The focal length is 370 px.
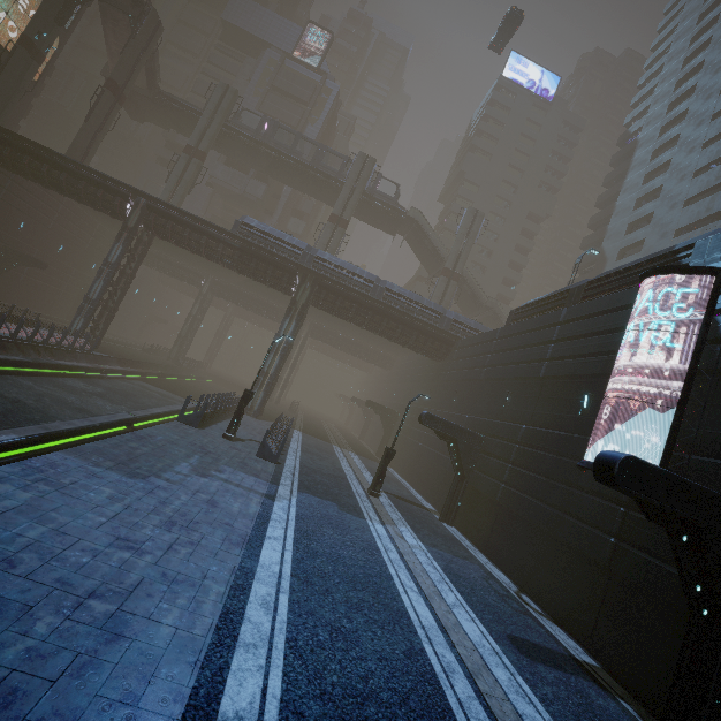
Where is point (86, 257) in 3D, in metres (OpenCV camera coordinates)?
(-32.35, -12.22, 43.59)

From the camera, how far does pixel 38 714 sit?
340 cm

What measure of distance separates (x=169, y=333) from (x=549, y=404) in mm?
74700

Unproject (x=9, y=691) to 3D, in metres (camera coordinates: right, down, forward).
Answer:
(-3.32, 3.13, 3.49)

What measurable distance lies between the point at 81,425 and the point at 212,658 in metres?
10.7

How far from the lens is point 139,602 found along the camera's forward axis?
17.2 feet

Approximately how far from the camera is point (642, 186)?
1530 inches

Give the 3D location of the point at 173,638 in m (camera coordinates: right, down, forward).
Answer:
(-2.47, 3.67, 4.87)

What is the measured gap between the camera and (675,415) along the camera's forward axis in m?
9.87

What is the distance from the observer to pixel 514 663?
310 inches

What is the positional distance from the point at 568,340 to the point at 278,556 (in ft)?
48.9

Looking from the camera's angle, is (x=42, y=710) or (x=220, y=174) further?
(x=220, y=174)

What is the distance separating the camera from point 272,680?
4.87 metres

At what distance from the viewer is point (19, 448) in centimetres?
999

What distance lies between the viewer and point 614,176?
44.5m

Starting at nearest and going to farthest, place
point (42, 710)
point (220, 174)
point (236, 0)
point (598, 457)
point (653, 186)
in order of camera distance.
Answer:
1. point (42, 710)
2. point (598, 457)
3. point (653, 186)
4. point (220, 174)
5. point (236, 0)

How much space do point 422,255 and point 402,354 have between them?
13.0 meters

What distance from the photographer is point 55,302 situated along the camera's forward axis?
1647 inches

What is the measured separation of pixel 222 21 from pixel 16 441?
242 feet

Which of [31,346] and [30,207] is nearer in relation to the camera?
[31,346]

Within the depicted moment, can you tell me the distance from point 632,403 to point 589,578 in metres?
5.61

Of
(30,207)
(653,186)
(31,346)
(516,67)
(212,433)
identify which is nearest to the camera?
(212,433)

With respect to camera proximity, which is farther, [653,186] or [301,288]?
[653,186]
